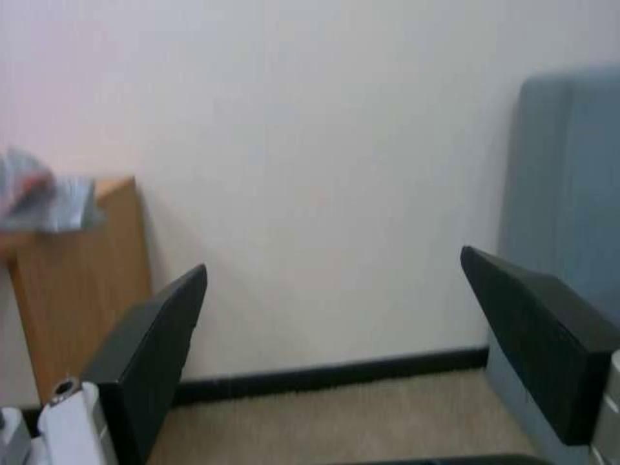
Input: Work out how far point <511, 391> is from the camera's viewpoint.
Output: Approximately 745 mm
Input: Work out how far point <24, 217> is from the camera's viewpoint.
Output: Approximately 361 mm
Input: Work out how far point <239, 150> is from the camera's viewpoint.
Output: Approximately 674 mm
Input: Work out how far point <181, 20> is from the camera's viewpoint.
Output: Approximately 611 mm
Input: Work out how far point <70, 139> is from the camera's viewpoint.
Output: Approximately 638 mm
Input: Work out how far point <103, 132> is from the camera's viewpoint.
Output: Approximately 641 mm
